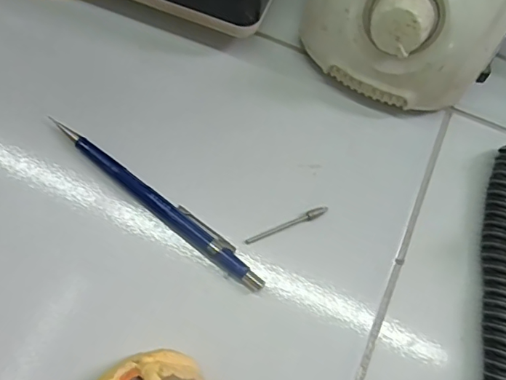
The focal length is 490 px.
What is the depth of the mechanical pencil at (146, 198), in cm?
24.8
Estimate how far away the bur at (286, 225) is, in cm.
25.0
